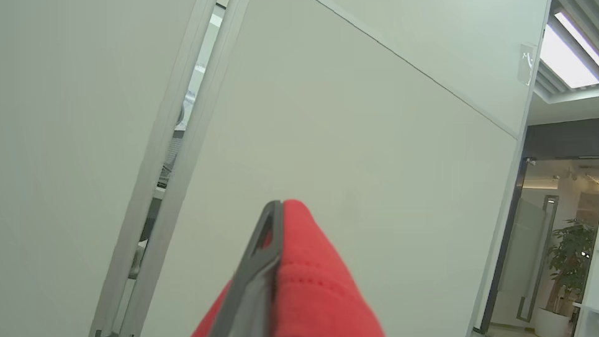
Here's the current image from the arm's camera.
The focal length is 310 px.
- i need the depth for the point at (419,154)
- 32.1 in
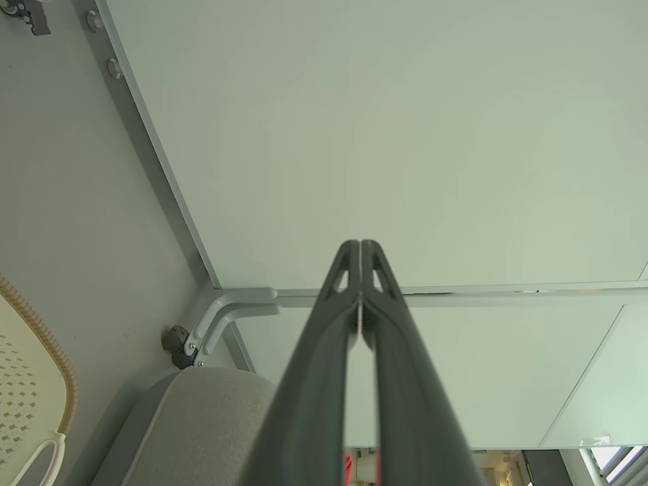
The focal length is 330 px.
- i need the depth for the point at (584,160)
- 24.2 in
